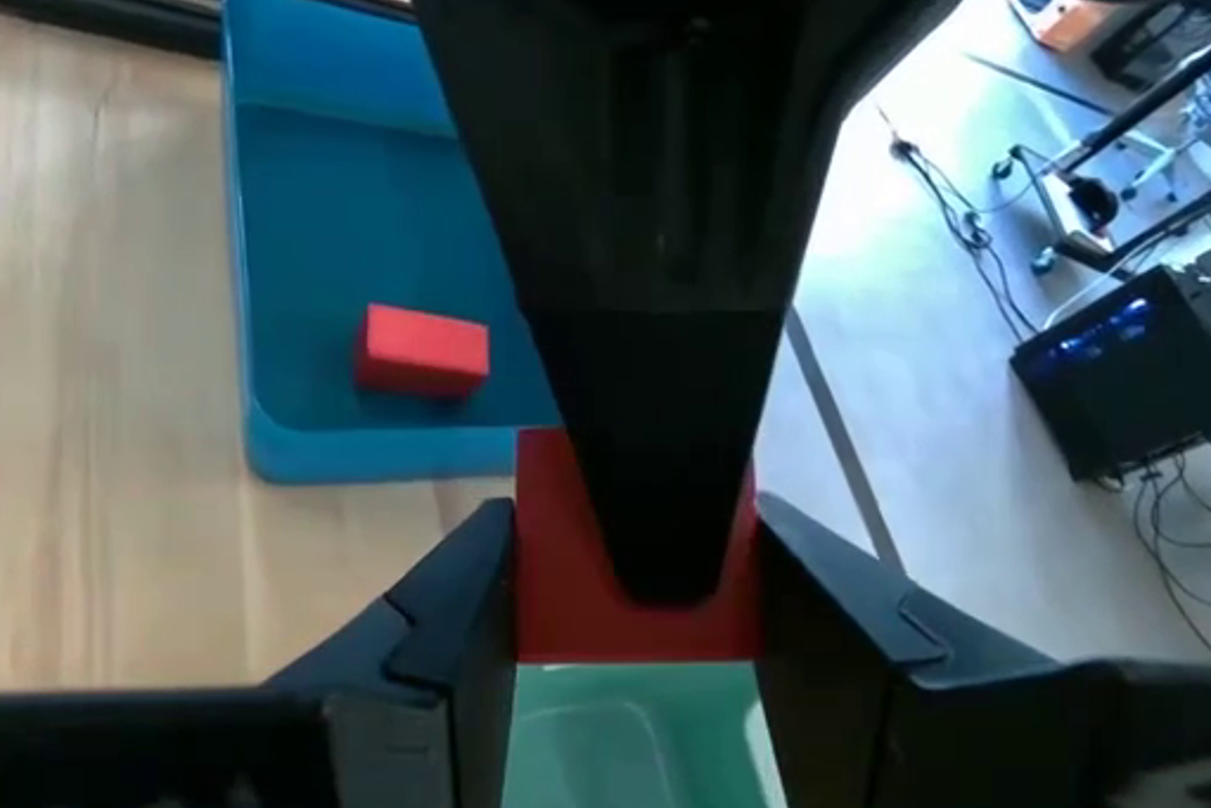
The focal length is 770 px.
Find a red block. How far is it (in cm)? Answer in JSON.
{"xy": [425, 351], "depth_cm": 36.9}
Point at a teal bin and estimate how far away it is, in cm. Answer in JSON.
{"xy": [641, 742], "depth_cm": 35.1}
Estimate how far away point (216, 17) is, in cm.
44.4
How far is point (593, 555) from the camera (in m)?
0.10
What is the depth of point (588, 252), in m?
0.09
